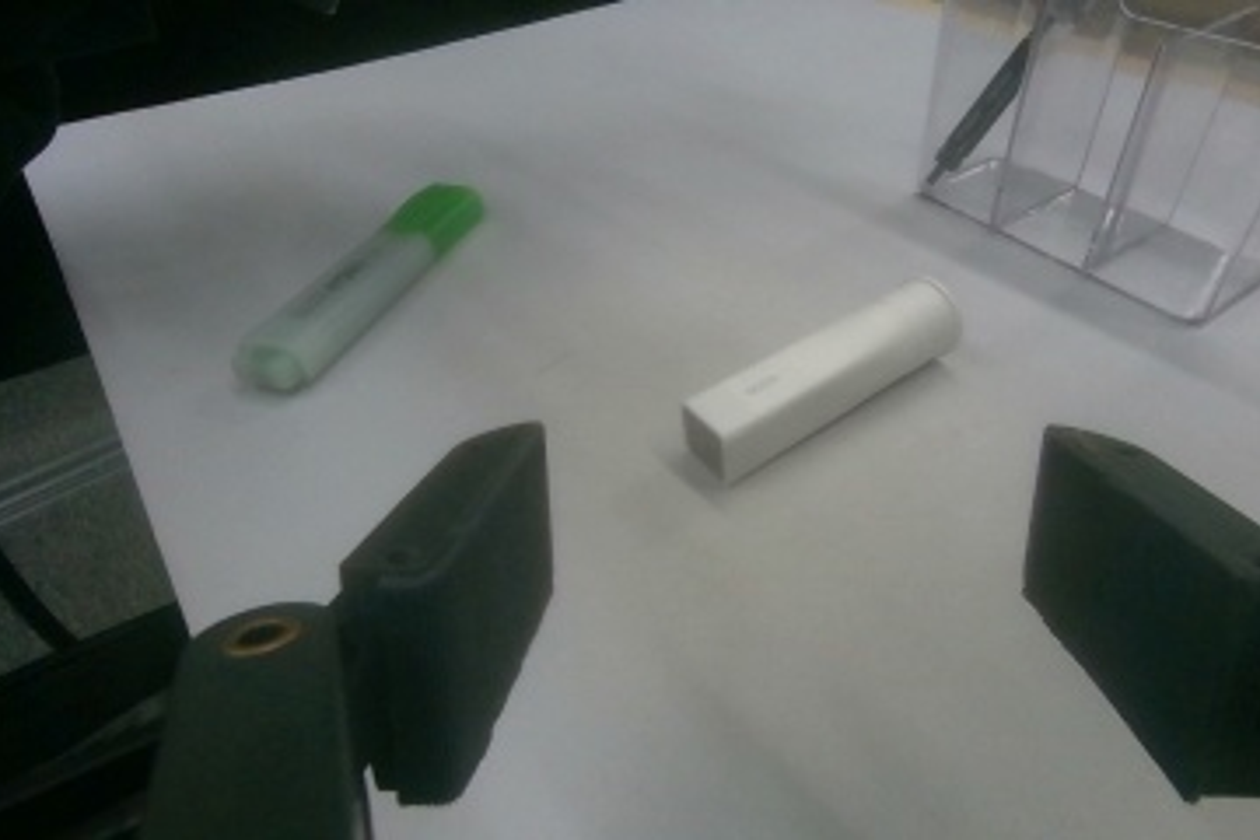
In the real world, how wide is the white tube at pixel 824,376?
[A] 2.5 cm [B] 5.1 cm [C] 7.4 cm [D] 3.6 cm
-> [A] 2.5 cm
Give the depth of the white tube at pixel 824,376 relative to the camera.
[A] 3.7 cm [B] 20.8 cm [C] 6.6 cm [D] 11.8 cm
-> [B] 20.8 cm
